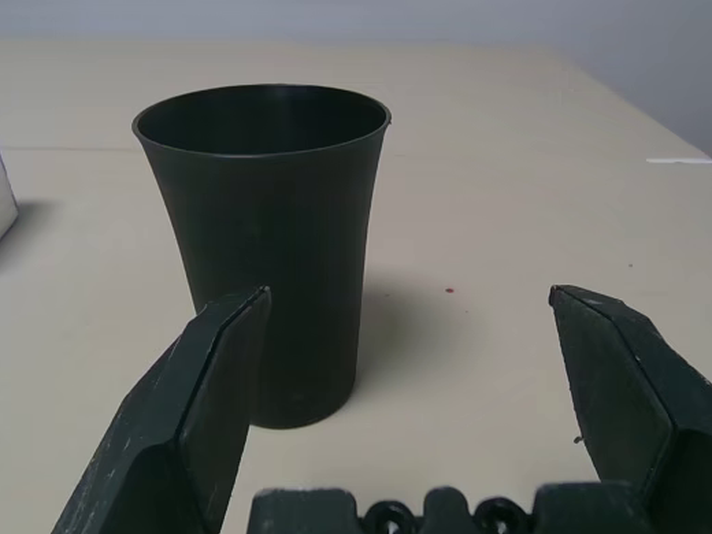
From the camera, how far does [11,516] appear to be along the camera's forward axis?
0.181 metres

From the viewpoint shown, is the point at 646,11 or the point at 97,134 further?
the point at 646,11

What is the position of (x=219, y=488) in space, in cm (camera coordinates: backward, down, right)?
(-9.3, 3.8, -2.3)

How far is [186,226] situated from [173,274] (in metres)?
0.150

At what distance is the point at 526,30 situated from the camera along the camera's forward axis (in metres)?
1.134

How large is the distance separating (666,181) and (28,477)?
1.577ft

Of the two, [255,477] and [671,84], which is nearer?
[255,477]

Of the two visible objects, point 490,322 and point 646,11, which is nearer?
point 490,322

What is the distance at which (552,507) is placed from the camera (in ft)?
0.203

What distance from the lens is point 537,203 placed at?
405 millimetres

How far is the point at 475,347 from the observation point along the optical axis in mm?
262

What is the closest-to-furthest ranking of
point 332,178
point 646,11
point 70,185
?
point 332,178
point 70,185
point 646,11

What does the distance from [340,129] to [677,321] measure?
206mm

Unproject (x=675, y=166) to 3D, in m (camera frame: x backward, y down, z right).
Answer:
(-0.480, -0.090, 0.287)

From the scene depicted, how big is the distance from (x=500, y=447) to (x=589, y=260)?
16.9 cm

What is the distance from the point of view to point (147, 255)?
0.330m

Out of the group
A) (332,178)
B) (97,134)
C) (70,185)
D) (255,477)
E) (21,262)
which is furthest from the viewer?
(97,134)

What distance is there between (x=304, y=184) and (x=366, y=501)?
11.3 cm

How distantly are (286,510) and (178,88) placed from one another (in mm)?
717

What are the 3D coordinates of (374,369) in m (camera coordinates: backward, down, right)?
(-0.248, 0.047, 0.009)

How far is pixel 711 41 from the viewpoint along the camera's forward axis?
1156 millimetres

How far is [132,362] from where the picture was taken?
0.811ft

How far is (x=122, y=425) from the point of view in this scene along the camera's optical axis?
0.080 m
